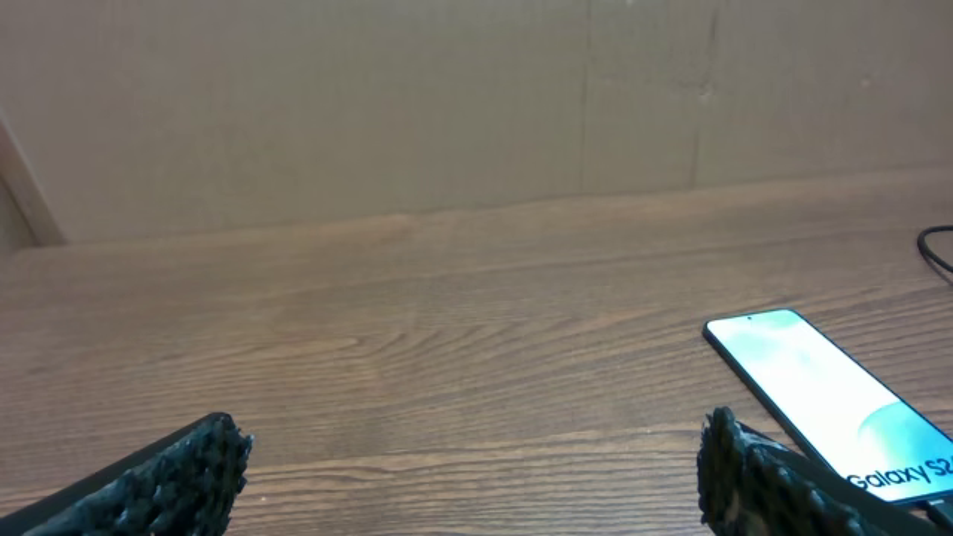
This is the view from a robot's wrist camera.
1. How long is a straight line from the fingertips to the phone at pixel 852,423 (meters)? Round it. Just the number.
0.30
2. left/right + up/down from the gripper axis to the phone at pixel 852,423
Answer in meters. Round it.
0.22 right, 0.13 down
